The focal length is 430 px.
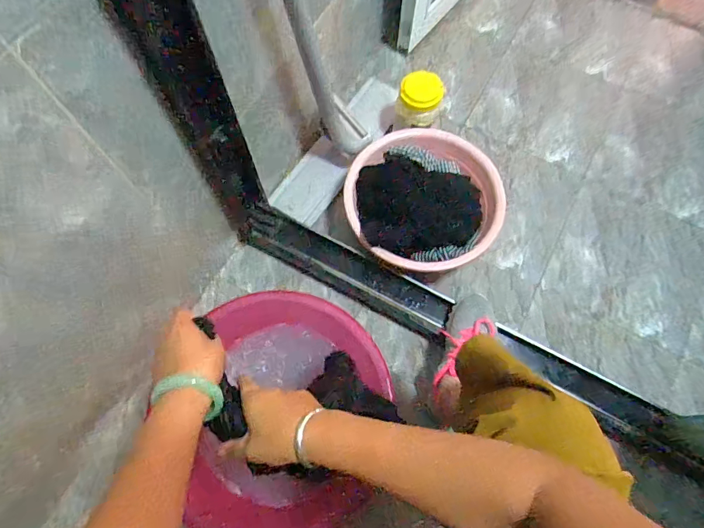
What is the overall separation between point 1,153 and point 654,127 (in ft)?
4.47

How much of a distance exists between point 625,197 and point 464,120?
429mm

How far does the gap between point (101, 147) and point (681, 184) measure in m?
1.21

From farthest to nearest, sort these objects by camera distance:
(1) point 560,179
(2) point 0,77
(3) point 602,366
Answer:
1. (1) point 560,179
2. (3) point 602,366
3. (2) point 0,77

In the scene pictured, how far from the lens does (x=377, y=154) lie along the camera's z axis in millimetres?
873

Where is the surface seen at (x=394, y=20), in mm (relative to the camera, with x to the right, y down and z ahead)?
(101, -585, 1024)

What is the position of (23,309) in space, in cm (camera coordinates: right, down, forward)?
(-37.9, 5.2, 49.3)

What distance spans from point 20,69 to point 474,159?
0.72 meters

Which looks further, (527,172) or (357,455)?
(527,172)

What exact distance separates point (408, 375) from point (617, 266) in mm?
503

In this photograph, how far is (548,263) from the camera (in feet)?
3.05

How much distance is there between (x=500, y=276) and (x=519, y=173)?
10.05 inches

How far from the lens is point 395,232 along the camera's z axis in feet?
2.82

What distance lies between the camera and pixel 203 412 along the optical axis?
1.336 feet

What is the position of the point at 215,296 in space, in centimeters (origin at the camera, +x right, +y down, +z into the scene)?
(-28.8, 6.9, 90.3)

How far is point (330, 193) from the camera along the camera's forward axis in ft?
3.09

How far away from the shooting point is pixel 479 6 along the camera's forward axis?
1.20 meters

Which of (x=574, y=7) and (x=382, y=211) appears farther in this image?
(x=574, y=7)

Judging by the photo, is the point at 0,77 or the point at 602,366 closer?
the point at 0,77

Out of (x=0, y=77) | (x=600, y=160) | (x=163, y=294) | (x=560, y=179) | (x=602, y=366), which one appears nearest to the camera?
(x=0, y=77)

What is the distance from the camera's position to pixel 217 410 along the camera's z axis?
421 millimetres

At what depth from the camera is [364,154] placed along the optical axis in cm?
87.6

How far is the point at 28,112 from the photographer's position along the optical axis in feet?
1.29
